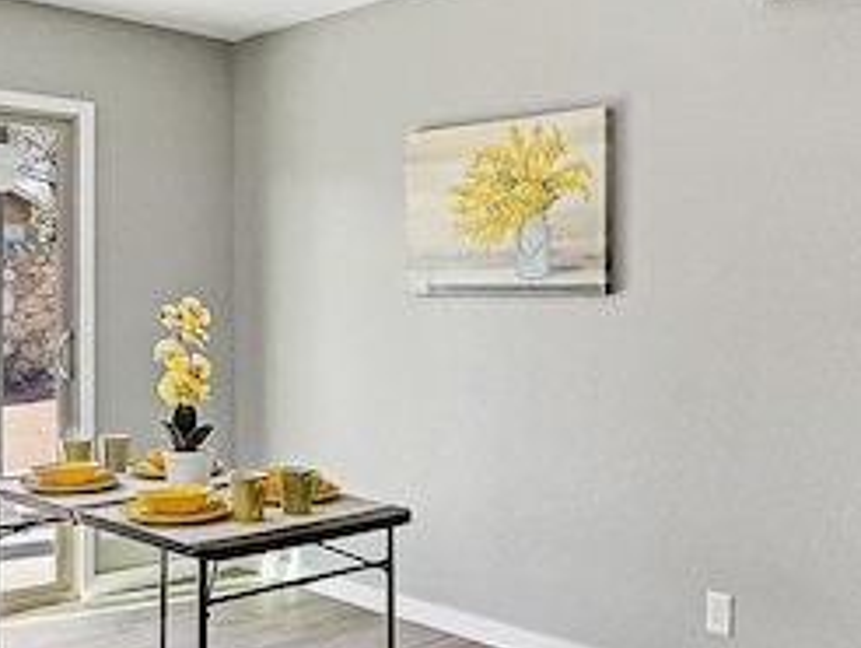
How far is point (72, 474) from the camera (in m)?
2.891
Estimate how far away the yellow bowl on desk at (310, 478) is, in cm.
269.9
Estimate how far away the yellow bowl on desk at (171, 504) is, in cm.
250.4
